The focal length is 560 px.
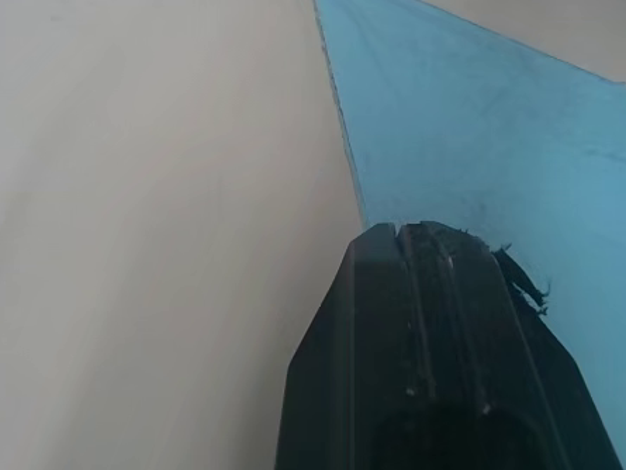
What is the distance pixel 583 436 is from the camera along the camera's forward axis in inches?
2.23

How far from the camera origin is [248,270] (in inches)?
3.98

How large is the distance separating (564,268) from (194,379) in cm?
6.4

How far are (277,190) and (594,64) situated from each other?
0.218 feet

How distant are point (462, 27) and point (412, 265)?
63mm

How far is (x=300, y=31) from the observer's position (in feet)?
0.396

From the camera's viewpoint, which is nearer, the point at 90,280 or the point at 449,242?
the point at 449,242

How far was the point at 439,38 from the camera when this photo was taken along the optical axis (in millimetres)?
108

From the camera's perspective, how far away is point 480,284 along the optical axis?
0.219 ft

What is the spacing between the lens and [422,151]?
10.1cm

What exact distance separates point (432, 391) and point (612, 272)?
0.163ft

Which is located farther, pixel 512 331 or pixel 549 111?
pixel 549 111

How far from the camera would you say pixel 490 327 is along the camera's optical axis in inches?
2.44

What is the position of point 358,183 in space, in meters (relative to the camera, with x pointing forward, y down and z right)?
(0.103, -0.010, 0.008)

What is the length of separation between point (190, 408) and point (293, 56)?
0.073 m

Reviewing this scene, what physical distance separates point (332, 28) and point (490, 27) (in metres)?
0.033

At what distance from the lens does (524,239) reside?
93 mm

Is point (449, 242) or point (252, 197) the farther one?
point (252, 197)

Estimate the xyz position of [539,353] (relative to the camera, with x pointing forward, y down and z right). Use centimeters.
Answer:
(6.3, 1.4, 2.6)

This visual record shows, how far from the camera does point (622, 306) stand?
0.280 feet

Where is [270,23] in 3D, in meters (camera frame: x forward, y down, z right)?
(0.124, -0.048, -0.010)
